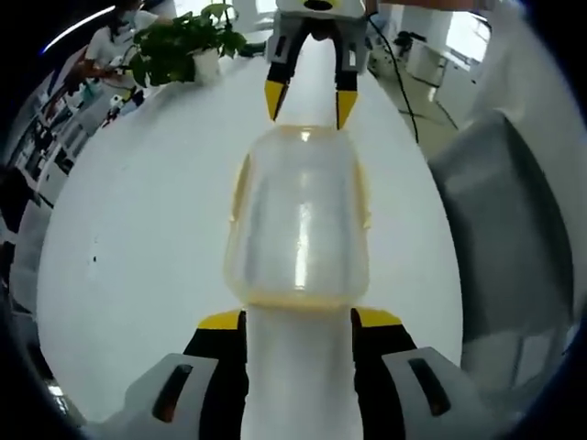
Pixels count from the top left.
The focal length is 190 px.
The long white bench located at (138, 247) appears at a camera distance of 21 centimetres.
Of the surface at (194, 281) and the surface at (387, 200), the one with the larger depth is the surface at (387, 200).
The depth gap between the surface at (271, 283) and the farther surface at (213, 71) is 22 centimetres.
